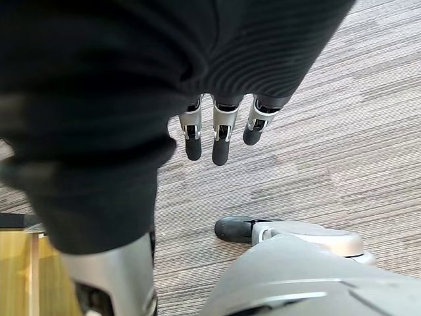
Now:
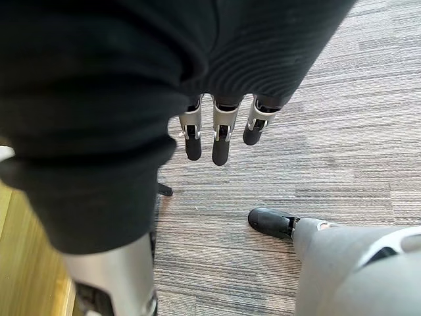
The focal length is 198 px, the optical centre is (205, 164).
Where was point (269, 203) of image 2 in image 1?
[231, 211]
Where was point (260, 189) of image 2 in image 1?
[220, 200]
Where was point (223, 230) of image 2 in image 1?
[195, 248]
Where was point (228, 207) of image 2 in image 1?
[194, 225]
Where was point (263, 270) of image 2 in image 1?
hidden
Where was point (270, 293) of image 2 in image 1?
hidden
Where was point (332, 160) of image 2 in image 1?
[275, 158]
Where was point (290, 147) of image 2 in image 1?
[238, 153]
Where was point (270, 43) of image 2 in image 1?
on the gripper
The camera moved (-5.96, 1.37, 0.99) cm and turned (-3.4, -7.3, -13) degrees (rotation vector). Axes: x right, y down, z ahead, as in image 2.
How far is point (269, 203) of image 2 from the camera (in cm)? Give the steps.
Same point in image 1: (231, 211)
Lens distortion: small
Corrected for the turn = (231, 211) rotated by (3.4, 7.3, 13) degrees = (246, 207)
Disparity in x = 246 - 269 = -23 px
Pixels from centre = 246 - 205 = 41 px
Depth = (focal length * move right - pixels from centre * move ahead) / disparity = (198 * (-5.96) - 41 * 0.99) / (-23) = (-1180.08 - 40.59) / (-23) = -1220.67 / (-23) = 53.1 cm
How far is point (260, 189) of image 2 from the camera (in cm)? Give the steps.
Same point in image 1: (220, 200)
Lens distortion: small
Corrected for the turn = (220, 200) rotated by (3.4, 7.3, 13) degrees = (238, 194)
Disparity in x = 238 - 260 = -22 px
Pixels from centre = 238 - 205 = 33 px
Depth = (focal length * move right - pixels from centre * move ahead) / disparity = (198 * (-5.96) - 33 * 0.99) / (-22) = (-1180.08 - 32.67) / (-22) = -1212.75 / (-22) = 55.1 cm
